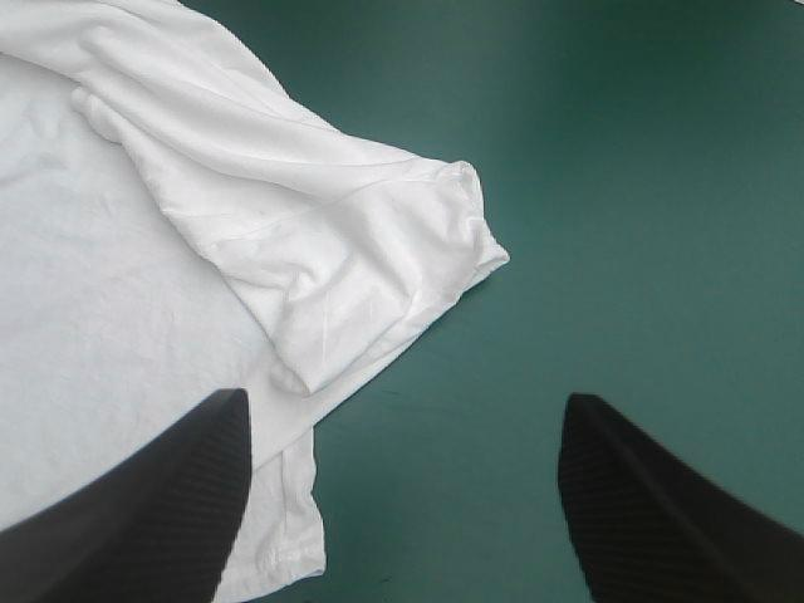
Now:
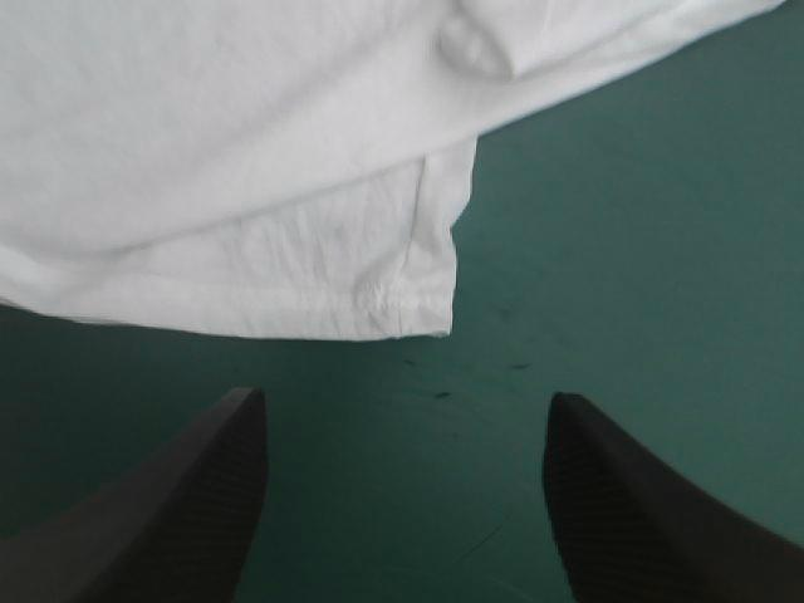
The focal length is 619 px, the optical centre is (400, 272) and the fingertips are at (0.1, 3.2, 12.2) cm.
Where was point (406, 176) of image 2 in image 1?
[272, 467]
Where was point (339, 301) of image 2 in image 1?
[247, 571]
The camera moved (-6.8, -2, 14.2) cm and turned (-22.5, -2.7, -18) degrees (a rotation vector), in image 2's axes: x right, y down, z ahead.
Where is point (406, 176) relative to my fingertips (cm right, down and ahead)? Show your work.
Match in image 1: (272, 467)
Lens distortion: small
Without the rotation = (272, 467) rotated by (22.5, 2.7, 18) degrees = (291, 179)
Shift in x = 291 − 406 = -115 px
Pixels from centre = 291 − 400 = -109 px
Depth = (focal length × move right − pixels from centre × move ahead) / shift = (619 × (-6.8) − (-109) × 14.2) / (-115) = (-4209.2 − (-1547.8)) / (-115) = -2661.4 / (-115) = 23.1 cm
Right of the camera = (x − centre x) × depth / focal length = (406 − 400) × 23.1 / 619 = 0.2 cm
Down from the camera = (y − centre y) × depth / focal length = (176 − 272) × 23.1 / 619 = -3.6 cm
Offset = (right, down, depth) − fingertips = (0.2, -3.6, 23.1) − (0.1, 3.2, 12.2) = (0.1, -6.8, 10.9) cm
Between the fingers? no
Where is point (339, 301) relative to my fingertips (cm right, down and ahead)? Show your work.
Match in image 1: (247, 571)
Lens distortion: small
Without the rotation = (247, 571) rotated by (22.5, 2.7, 18) degrees = (248, 259)
Shift in x = 248 − 339 = -91 px
Pixels from centre = 248 − 400 = -152 px
Depth = (focal length × move right − pixels from centre × move ahead) / shift = (619 × (-6.8) − (-152) × 14.2) / (-91) = (-4209.2 − (-2158.4)) / (-91) = -2050.8 / (-91) = 22.5 cm
Right of the camera = (x − centre x) × depth / focal length = (339 − 400) × 22.5 / 619 = -2.2 cm
Down from the camera = (y − centre y) × depth / focal length = (301 − 272) × 22.5 / 619 = 1.1 cm
Offset = (right, down, depth) − fingertips = (-2.2, 1.1, 22.5) − (0.1, 3.2, 12.2) = (-2.3, -2.1, 10.3) cm
Between the fingers? no
